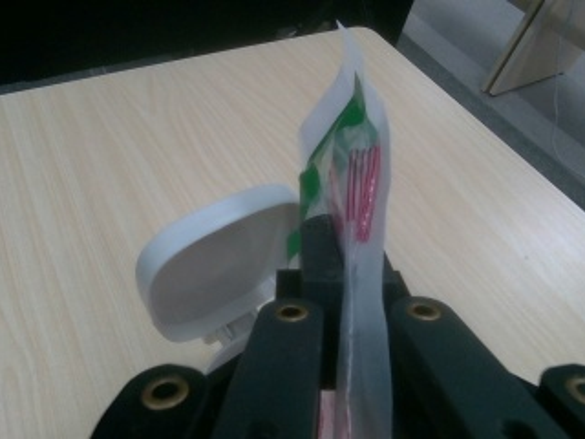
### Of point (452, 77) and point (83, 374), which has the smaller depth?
point (83, 374)

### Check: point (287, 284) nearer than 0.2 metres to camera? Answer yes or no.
yes

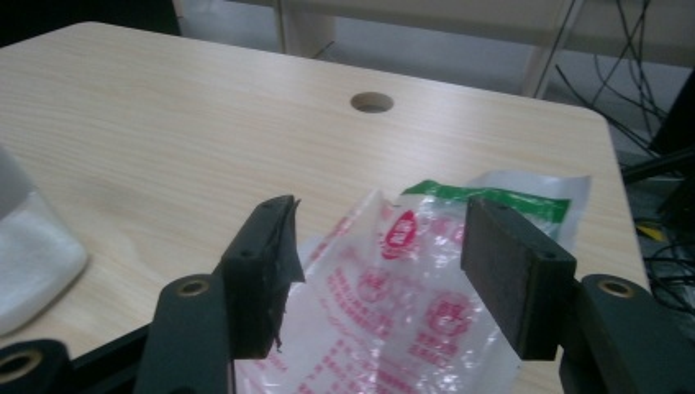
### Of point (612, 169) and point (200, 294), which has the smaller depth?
point (200, 294)

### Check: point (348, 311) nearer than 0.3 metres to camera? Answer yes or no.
yes

